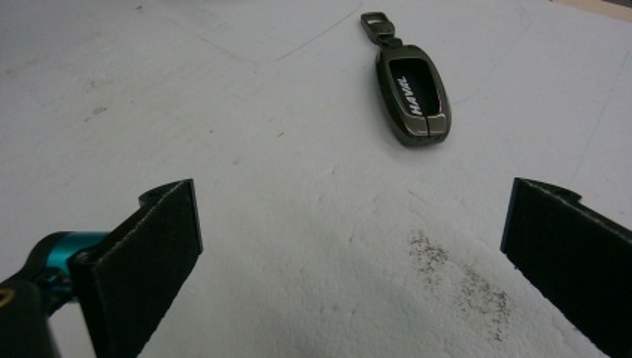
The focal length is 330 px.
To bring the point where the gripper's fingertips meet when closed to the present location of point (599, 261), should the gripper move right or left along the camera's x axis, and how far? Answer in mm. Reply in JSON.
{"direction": "right", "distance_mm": 49}

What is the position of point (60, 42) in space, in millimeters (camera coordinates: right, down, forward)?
(-214, -114, 269)

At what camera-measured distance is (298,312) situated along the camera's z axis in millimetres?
136

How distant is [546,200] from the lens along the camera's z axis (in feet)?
0.253

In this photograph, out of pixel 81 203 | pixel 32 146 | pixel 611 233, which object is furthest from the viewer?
pixel 32 146

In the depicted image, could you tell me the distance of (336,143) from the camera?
193 millimetres

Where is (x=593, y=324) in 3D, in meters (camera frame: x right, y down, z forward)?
(0.059, 0.031, 0.068)

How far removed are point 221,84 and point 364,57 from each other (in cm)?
10.8

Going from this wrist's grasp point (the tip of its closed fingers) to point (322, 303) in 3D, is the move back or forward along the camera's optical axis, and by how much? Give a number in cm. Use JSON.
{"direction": "forward", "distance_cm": 2.6}

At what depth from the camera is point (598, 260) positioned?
6.6 centimetres

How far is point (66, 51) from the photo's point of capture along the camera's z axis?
261mm

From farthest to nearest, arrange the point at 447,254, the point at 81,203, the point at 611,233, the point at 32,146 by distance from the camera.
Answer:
the point at 32,146
the point at 81,203
the point at 447,254
the point at 611,233

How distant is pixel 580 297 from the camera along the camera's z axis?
71 mm

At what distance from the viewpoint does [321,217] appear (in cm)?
16.4

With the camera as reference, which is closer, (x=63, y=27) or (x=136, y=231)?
(x=136, y=231)

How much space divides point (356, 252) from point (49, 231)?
15.3 cm

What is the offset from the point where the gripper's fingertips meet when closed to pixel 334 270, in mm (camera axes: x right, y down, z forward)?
(0, 35, 34)

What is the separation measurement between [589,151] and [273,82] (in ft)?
0.656

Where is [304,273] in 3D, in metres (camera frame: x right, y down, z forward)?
(-0.005, 0.043, 0.146)

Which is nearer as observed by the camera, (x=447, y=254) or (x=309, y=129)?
(x=447, y=254)

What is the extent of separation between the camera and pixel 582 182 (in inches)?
6.80

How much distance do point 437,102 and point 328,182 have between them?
0.080 metres

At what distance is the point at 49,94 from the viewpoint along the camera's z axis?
0.228 meters

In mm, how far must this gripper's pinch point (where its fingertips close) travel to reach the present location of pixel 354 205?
57

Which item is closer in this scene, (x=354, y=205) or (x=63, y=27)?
(x=354, y=205)

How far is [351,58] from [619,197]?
0.182m

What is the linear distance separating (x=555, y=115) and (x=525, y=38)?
9.1 cm
